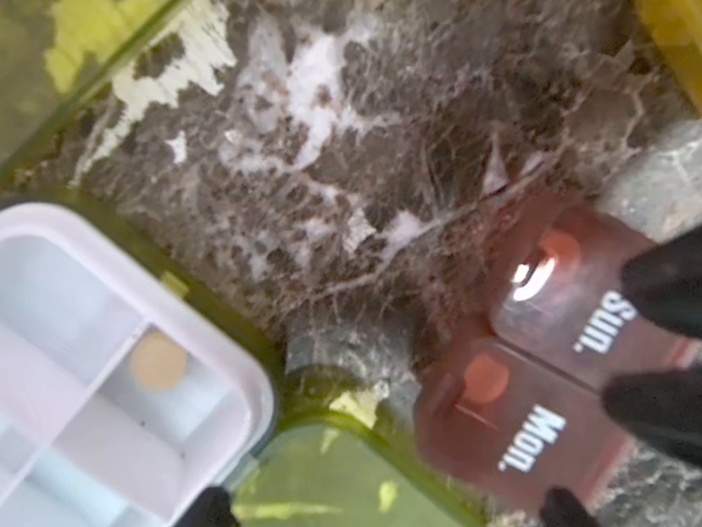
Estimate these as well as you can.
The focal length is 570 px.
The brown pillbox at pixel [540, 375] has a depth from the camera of 111 mm.
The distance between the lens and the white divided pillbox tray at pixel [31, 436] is 116 mm.
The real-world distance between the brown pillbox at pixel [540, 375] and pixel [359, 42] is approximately 71 mm.
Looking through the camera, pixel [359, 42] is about 112 mm away.
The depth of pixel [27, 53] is 113 mm.
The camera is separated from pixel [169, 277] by 119 mm.
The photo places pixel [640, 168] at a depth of 120 mm.
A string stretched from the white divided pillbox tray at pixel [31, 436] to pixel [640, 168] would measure 133 mm.
